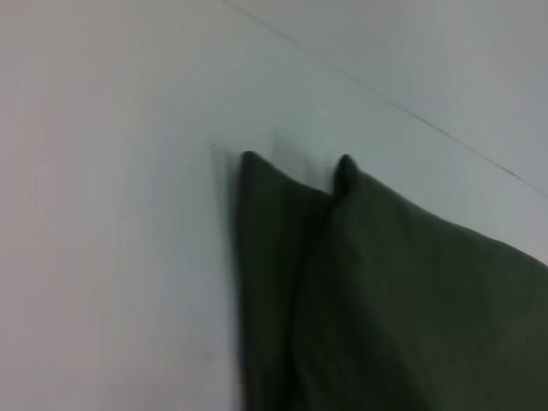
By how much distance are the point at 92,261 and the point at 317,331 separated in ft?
0.372

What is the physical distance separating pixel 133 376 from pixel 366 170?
0.704 ft

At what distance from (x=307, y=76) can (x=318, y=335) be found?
18.3cm

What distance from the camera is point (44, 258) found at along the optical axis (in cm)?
19.6

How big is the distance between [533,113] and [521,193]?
0.176 m

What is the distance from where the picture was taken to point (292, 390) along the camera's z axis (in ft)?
0.800

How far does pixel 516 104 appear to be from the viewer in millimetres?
607

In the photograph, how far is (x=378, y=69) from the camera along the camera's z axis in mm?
426

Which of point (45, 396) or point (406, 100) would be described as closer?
point (45, 396)

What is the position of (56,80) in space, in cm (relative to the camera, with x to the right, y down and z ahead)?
(-9.3, -5.6, 23.1)

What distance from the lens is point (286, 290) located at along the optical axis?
0.263m

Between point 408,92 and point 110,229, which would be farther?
point 408,92

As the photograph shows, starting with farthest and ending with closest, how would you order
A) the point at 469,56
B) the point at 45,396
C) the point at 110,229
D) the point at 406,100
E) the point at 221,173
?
the point at 469,56
the point at 406,100
the point at 221,173
the point at 110,229
the point at 45,396

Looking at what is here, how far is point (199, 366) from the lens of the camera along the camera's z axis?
0.217 metres

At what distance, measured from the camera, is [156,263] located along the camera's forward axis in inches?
8.83

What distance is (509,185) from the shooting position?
19.55 inches

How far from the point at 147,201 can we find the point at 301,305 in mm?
93

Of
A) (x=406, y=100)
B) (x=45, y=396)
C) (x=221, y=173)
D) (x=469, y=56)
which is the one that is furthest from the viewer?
(x=469, y=56)

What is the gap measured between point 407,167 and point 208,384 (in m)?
0.239

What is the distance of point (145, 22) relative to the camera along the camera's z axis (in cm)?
28.2

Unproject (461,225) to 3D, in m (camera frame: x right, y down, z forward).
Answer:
(0.148, 0.013, 0.404)

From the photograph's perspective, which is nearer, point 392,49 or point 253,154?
point 253,154

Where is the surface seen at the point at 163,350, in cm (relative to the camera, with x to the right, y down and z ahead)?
(-4.2, 5.7, 21.0)
